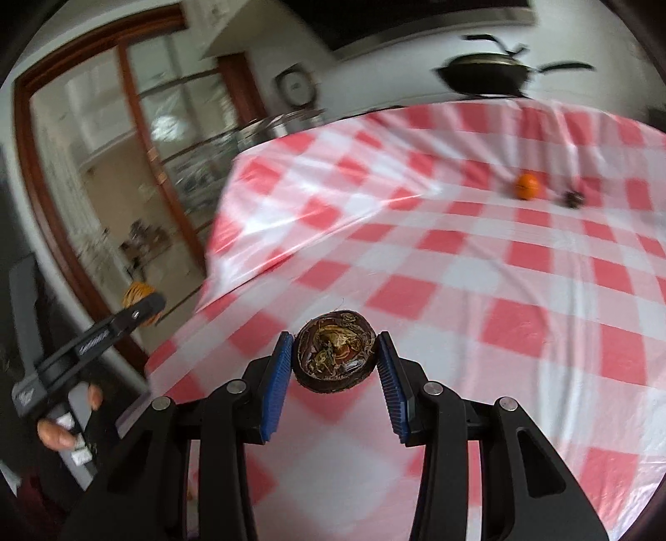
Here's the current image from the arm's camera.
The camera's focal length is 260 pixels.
### Report the depth value at the point at x=254, y=91. Use centimeters.
133.0 cm

### Estimate the camera's range to the point at x=308, y=189. Use centimeters.
39.2 cm

### I want to know how far the point at x=465, y=169 is from the camera. Use centimeters.
40.0 cm

### Say which is more distant from the camera: the point at x=164, y=239 or the point at x=483, y=187.
The point at x=164, y=239

### Please report the distance between the lens and the point at x=413, y=199. Use centimeters.
43.5 cm

### How much distance separates the camera from the point at x=411, y=192? Use centimeters.
43.4 cm

### Quick check: how far is the point at x=413, y=199 from the point at x=411, y=192? Use centimeters.
1.4 cm

